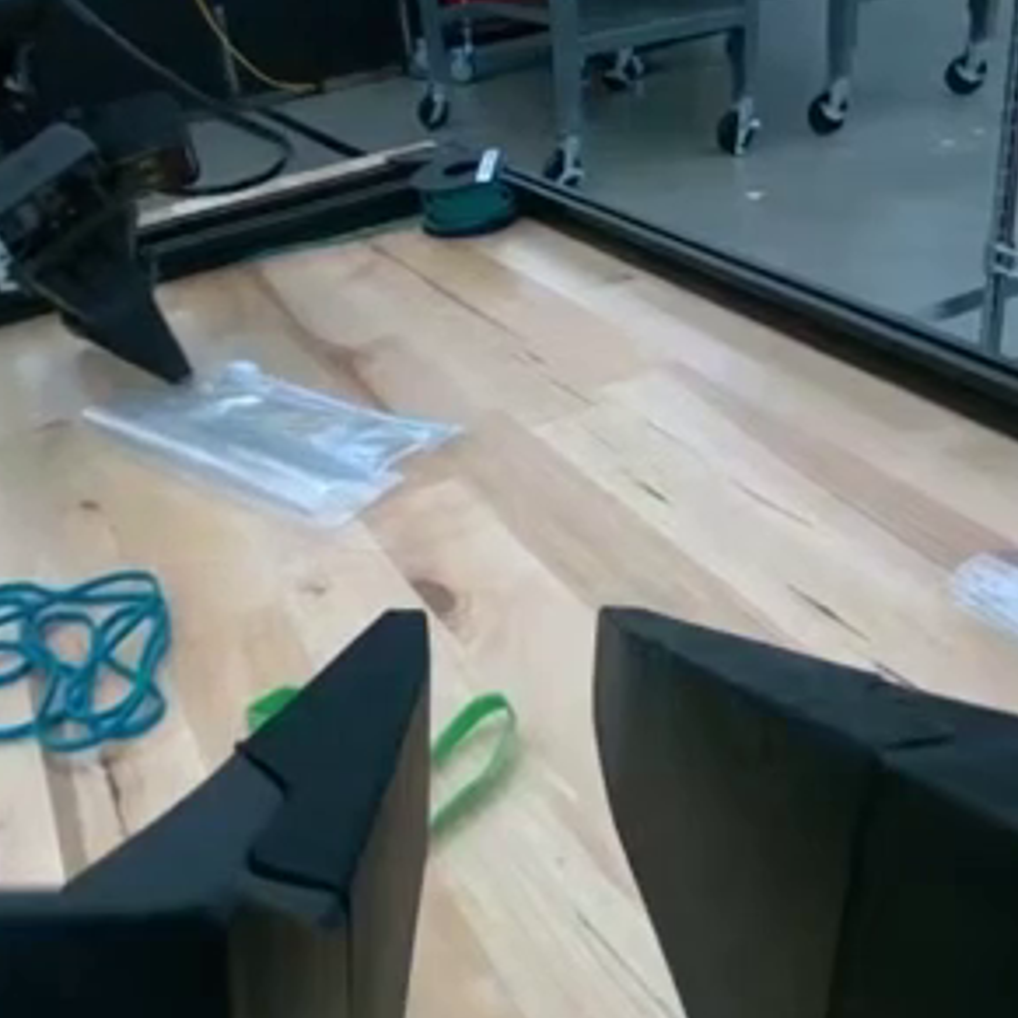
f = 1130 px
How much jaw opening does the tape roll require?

0.052 meters

